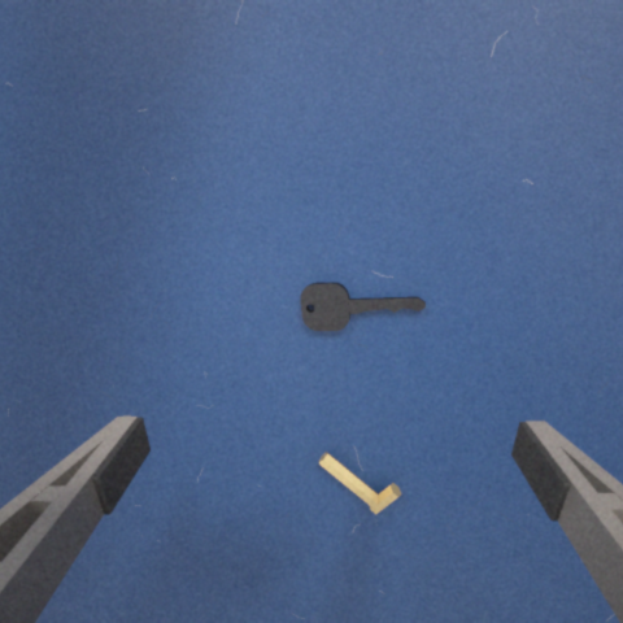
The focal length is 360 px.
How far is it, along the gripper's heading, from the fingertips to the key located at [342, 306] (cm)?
The forward offset of the key located at [342, 306] from the gripper's fingertips along the approach axis is 7.9 cm.
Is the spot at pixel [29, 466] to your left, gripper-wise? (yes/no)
yes
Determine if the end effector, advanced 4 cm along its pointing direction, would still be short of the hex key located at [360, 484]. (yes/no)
yes
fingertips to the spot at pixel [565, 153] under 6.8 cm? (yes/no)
no
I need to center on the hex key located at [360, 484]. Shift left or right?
Measured against the claw, the hex key located at [360, 484] lies right.
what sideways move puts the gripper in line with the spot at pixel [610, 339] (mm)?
The horizontal offset in the image from the tool tip to the spot at pixel [610, 339] is 110 mm right.
